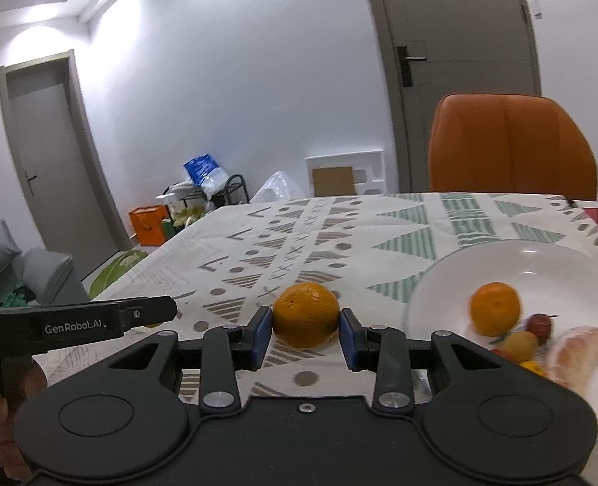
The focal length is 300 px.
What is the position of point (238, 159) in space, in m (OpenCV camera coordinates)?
(-0.408, -0.560, 1.939)

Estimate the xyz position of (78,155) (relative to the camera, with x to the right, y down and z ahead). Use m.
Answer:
(-2.026, -0.791, 2.102)

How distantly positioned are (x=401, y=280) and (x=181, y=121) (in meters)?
2.12

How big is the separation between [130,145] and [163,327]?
2.50 m

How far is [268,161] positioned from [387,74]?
918 mm

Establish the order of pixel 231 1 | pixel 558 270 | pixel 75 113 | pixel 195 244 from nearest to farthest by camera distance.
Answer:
pixel 558 270
pixel 195 244
pixel 231 1
pixel 75 113

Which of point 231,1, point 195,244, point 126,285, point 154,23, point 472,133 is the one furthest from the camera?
point 154,23

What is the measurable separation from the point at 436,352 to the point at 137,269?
47.1 cm

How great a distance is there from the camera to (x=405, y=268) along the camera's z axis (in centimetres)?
29.5

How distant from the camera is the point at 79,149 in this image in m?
2.10

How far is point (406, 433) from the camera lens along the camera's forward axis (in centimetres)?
4.5

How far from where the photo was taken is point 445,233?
337 mm

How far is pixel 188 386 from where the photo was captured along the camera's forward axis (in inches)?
8.45

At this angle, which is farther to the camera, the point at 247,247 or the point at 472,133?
the point at 472,133

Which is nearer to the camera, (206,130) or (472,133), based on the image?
(472,133)

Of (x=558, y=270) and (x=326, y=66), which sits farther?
(x=326, y=66)

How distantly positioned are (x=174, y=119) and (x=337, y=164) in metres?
1.27

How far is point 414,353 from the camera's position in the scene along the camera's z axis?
0.09m

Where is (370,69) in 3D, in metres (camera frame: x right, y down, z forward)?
(0.380, -0.936, 1.378)

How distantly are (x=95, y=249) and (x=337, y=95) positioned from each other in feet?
8.04

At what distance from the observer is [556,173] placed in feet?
1.71

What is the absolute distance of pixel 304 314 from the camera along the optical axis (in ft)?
0.41

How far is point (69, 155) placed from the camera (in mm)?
2009
